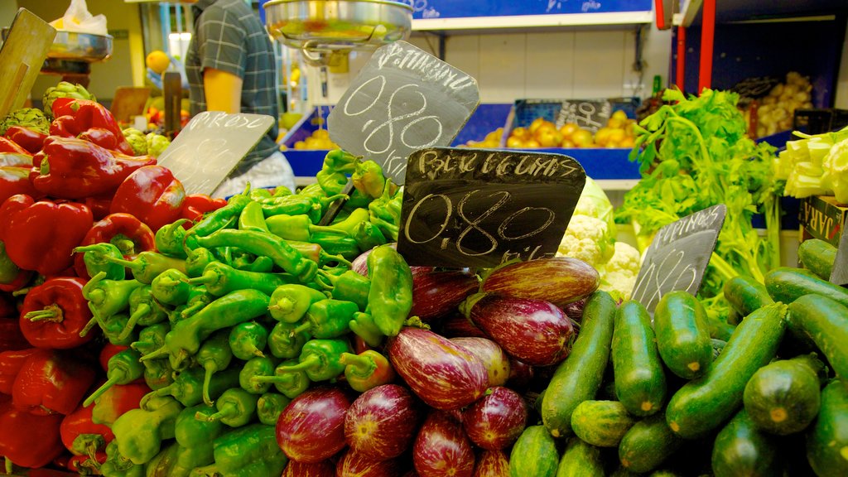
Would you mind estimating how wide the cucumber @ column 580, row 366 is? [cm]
4.5 cm
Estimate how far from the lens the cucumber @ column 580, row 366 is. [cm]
91.0 cm
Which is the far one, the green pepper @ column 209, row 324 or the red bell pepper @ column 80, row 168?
the red bell pepper
